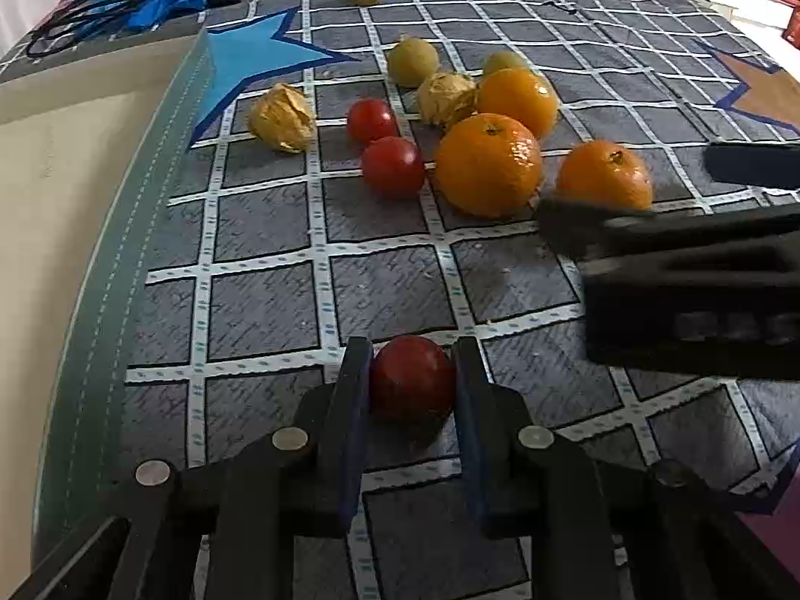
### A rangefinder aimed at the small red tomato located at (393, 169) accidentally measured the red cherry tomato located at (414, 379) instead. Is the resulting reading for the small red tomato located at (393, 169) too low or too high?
too low

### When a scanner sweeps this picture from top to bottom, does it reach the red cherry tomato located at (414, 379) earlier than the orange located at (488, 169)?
no

